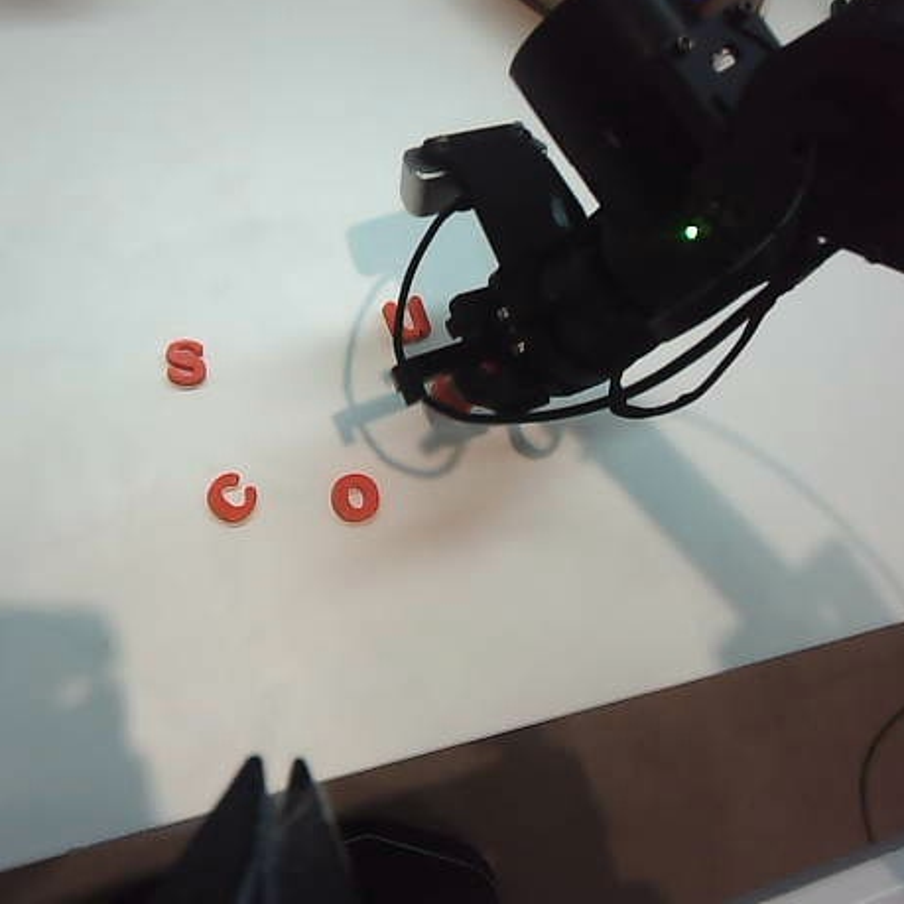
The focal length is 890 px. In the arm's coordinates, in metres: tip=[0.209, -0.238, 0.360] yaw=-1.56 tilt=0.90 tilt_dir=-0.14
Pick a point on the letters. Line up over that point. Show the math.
Letters: pixel (231, 497)
Where the gripper would land: (191, 789)
Gap right in the image ≈ 0.006 m
Gap up in the image ≈ 0.134 m
Image right, in the arm's axes = (cos(yaw), sin(yaw)) = (cos(-1.56), sin(-1.56)) = (0.011, -1.000)
Image up, in the arm's axes = (-sin(yaw), cos(yaw)) = (1.000, 0.011)
Move = gap right × image right + gap up × image up = 0.006 × (0.011, -1.000) + 0.134 × (1.000, 0.011) = (0.134, -0.005) m
Target = tip + move = (0.209, -0.238) + (0.134, -0.005) = (0.343, -0.243) m
Length of the move = √(0.134² + (-0.005)²) = 0.134 m
Lined up to begin with (within 0.02 m)? 0.134 ≥ 0.02, so no
